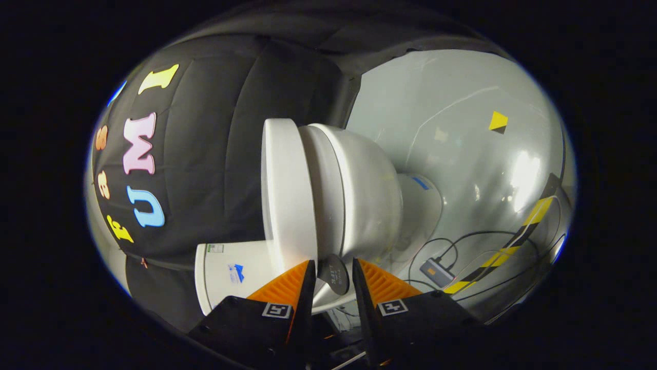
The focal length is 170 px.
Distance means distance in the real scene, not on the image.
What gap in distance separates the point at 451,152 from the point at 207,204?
1096 mm

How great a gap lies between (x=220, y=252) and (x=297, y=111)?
0.748 m

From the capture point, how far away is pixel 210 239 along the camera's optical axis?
0.840 m

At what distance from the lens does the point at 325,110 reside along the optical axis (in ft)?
2.520

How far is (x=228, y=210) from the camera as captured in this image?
0.815 metres

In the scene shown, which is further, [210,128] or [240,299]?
[210,128]

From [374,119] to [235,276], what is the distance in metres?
0.823

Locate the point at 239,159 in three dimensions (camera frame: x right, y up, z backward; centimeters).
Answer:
(-44.5, 18.0, -70.5)

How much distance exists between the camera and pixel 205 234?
0.807 metres

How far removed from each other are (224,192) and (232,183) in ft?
0.250

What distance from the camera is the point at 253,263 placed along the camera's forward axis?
1.373 ft

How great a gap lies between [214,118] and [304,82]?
0.458 metres

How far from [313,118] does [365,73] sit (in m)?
0.399

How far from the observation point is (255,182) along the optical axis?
81.2 cm

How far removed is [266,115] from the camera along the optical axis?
652mm

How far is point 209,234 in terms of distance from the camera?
2.697ft

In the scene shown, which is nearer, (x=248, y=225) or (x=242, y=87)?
(x=242, y=87)

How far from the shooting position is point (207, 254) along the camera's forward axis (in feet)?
1.317

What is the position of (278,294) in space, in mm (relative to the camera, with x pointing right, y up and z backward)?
(-34, -74, -83)

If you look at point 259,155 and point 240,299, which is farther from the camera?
point 259,155

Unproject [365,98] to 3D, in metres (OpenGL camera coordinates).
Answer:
(0.153, 0.505, -0.675)

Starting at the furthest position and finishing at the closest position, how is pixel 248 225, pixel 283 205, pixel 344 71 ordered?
1. pixel 248 225
2. pixel 344 71
3. pixel 283 205

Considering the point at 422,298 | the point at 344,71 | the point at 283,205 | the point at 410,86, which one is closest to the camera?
the point at 422,298
